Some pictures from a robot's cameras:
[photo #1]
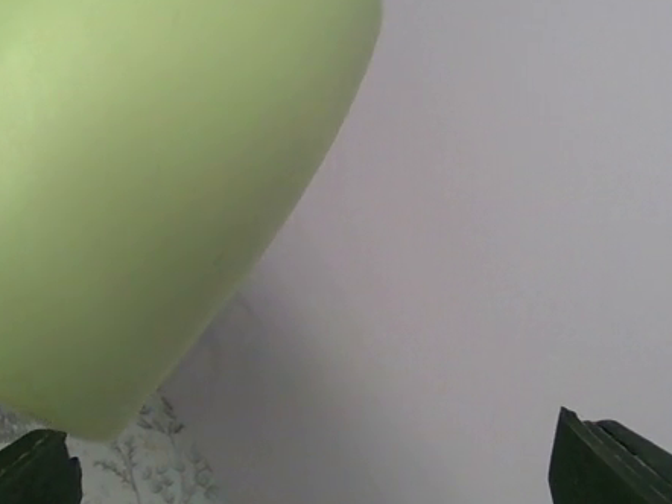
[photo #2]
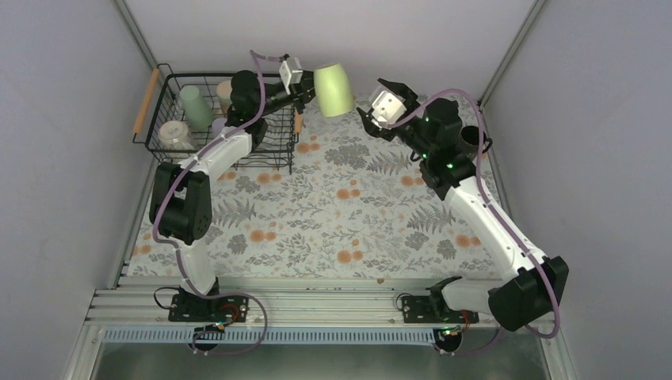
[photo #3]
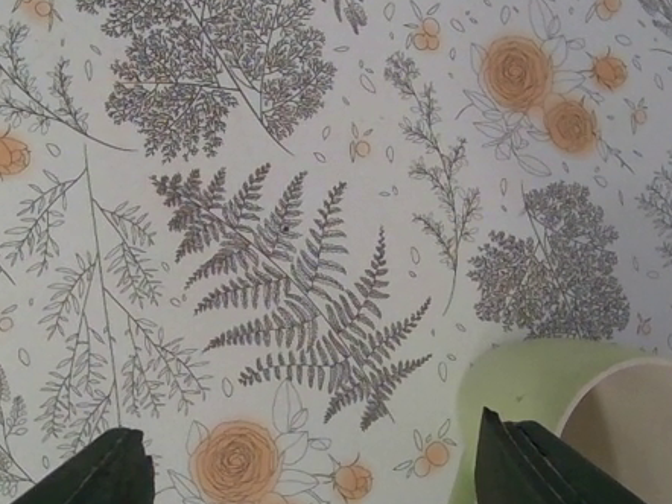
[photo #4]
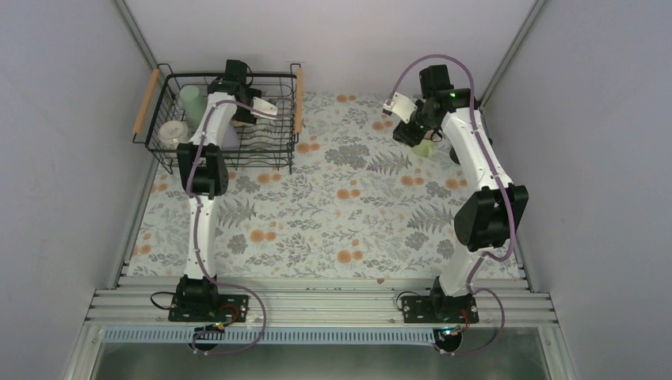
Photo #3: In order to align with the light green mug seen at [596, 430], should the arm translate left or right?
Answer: Pretty sure it's right.
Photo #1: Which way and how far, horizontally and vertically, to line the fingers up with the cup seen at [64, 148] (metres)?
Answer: Roughly 0.038m left and 0.042m up.
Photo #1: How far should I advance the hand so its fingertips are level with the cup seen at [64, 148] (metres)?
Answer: That'd be 0.016m.
